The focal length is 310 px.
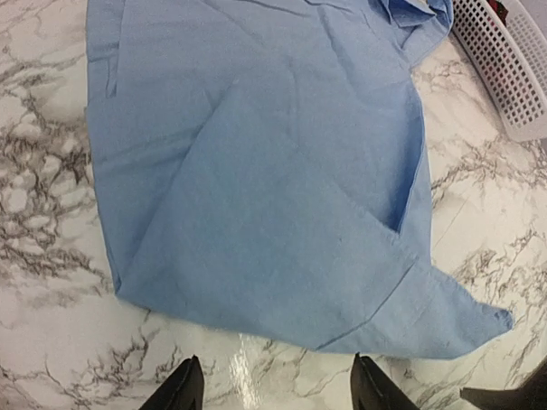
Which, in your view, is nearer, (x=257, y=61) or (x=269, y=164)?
(x=269, y=164)

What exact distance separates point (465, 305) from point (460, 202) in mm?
158

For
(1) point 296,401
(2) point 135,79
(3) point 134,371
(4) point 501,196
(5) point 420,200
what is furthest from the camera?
(4) point 501,196

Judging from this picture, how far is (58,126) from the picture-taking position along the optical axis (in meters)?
0.23

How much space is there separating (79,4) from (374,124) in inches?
14.79

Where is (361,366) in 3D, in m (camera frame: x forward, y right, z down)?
(0.084, 0.028, 0.051)

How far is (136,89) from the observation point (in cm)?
24.0

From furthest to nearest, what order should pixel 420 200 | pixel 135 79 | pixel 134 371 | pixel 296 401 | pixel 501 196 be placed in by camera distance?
pixel 501 196
pixel 420 200
pixel 135 79
pixel 296 401
pixel 134 371

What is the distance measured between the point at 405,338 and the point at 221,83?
0.27 meters

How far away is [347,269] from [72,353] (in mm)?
229

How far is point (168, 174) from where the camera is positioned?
235 millimetres

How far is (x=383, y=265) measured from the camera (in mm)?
224

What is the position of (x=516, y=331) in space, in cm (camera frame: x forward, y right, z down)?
(30.7, 34.2, 17.5)

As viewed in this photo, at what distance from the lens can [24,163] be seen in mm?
209

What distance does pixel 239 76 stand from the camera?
0.913 ft

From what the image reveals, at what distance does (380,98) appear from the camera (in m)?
0.32

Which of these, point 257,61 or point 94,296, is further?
point 257,61

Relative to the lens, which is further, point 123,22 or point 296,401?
point 123,22

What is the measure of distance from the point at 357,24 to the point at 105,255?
0.40 meters

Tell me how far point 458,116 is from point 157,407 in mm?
455

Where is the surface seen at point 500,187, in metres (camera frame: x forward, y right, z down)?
(0.357, 0.327, -0.028)

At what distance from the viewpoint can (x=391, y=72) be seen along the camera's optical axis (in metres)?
0.33

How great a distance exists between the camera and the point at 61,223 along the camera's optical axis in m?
0.21
